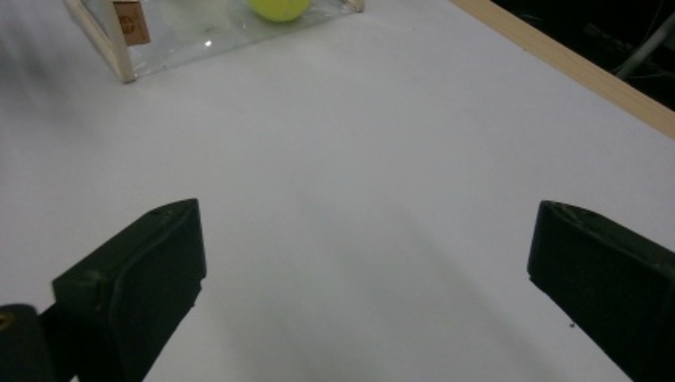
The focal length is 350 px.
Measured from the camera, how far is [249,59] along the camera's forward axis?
305 mm

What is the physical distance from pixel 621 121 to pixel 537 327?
229 mm

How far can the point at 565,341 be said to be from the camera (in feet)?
0.629

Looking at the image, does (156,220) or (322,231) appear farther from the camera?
(322,231)

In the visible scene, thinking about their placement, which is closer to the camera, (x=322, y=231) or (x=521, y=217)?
(x=322, y=231)

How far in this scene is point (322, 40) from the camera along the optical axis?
1.094 ft

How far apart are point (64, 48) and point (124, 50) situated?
0.080 meters

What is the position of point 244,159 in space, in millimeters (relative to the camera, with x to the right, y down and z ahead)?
(-64, -21, 241)

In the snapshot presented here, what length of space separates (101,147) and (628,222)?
371 mm

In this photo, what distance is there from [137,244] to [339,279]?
14.4cm

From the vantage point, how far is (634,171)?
27.4cm

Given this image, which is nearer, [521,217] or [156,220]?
[156,220]

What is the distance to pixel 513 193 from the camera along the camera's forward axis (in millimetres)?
249

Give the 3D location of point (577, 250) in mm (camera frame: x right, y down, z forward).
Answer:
(53, 13, 76)

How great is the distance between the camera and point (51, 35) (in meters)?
0.295

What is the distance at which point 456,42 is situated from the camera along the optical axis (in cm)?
35.7

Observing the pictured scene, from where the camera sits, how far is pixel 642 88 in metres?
1.383
